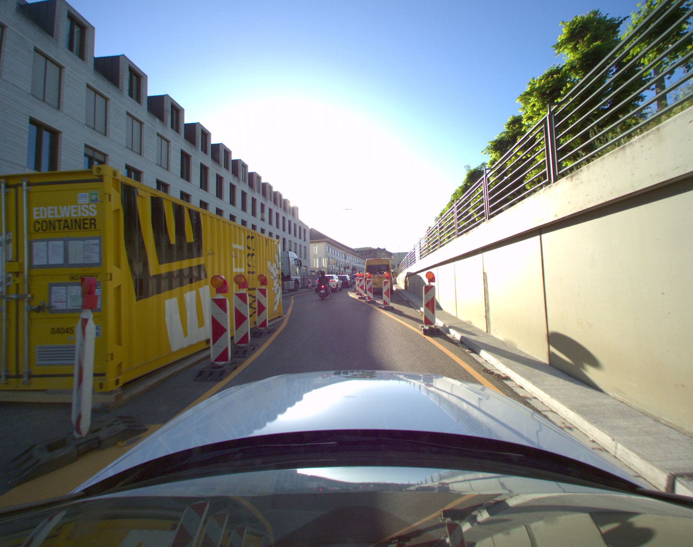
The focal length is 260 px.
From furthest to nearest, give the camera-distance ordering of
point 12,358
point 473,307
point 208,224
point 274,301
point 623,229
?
1. point 274,301
2. point 473,307
3. point 208,224
4. point 12,358
5. point 623,229

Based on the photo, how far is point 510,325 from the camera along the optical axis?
4.76 meters

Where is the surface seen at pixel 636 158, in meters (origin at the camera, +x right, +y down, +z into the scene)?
(2.61, -1.03, 2.37)

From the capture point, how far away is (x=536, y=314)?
400cm

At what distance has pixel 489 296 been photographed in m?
5.56

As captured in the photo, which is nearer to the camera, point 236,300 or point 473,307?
point 236,300

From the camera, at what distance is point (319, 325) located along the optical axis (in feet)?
24.7

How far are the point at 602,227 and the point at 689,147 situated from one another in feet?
3.24

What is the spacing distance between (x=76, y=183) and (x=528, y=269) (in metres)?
6.40

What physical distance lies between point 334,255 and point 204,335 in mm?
70960

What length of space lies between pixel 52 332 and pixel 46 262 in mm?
861

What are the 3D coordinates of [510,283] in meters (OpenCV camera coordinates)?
(2.89, 0.21, 4.72)

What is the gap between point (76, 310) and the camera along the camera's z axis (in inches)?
126

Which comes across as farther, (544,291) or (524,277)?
(524,277)

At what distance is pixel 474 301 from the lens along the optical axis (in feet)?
21.0

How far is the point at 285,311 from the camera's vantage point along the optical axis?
34.5 feet

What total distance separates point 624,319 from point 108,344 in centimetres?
515

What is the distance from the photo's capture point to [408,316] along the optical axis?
8817 mm

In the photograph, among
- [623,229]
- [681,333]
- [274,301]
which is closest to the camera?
[681,333]

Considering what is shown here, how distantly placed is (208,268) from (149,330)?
4.80 ft

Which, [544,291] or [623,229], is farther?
[544,291]

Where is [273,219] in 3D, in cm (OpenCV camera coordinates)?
(-1214, -808, 4070)

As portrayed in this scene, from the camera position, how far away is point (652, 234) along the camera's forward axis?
2.34 m
